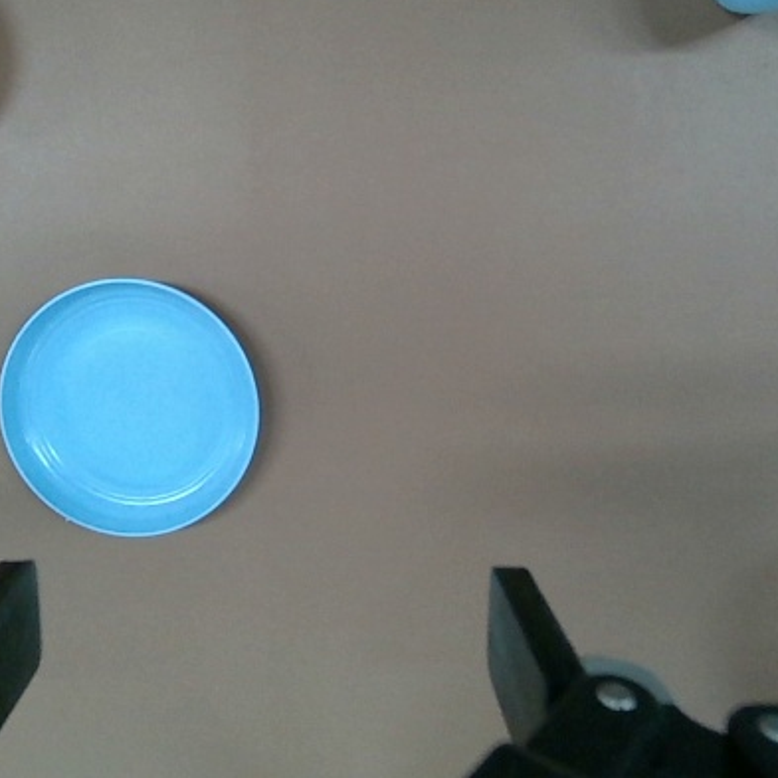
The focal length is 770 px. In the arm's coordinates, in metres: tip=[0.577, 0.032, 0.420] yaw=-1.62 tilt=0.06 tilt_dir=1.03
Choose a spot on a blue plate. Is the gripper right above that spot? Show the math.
Blue plate: at (129, 396)
Going straight down, the gripper lands at: (333, 337)
Gap right in the image: about -0.159 m
Gap up in the image: about -0.046 m
Image right, in the arm's axes = (cos(yaw), sin(yaw)) = (cos(-1.62), sin(-1.62)) = (-0.049, -0.999)
Image up, in the arm's axes = (-sin(yaw), cos(yaw)) = (0.999, -0.049)
Move = gap right * image right + gap up * image up = -0.159 * (-0.049, -0.999) + (-0.046) * (0.999, -0.049) = (-0.038, 0.161) m
Target = tip + move = (0.577, 0.032) + (-0.038, 0.161) = (0.539, 0.193) m
Distance to move = sqrt((-0.038)^2 + 0.161^2) = 0.165 m
Lined up (within 0.02 m)? 0.165 >= 0.02, so no
